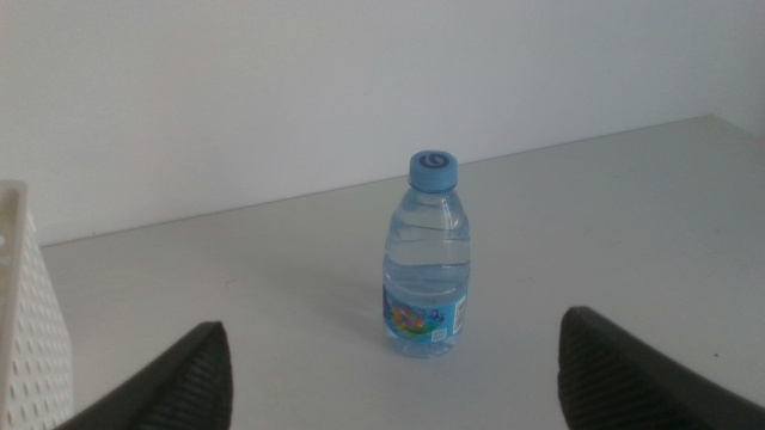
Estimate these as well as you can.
Question: Which is nearer to bumping into the top border of the picture: the blue cap at column 432, row 163 or the bottle at column 426, row 264?
Answer: the blue cap

Question: Would a negative result for the width of the blue cap at column 432, row 163 minus the width of the bottle at column 426, row 264 indicate a calculation mistake?
Answer: no

Question: If both were equally far from the lens, would the bottle at column 426, row 264 block more of the view behind it than the blue cap at column 432, row 163?
Answer: yes

